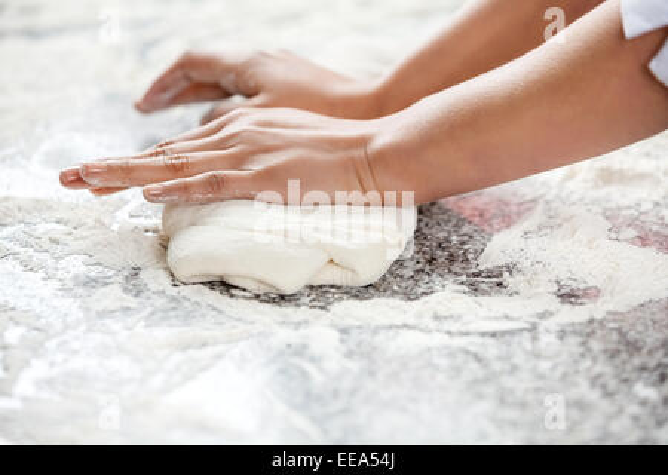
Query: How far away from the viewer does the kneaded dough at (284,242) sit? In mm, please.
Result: Roughly 636 mm.
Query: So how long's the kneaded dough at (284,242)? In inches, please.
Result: About 5.5 in, I think.
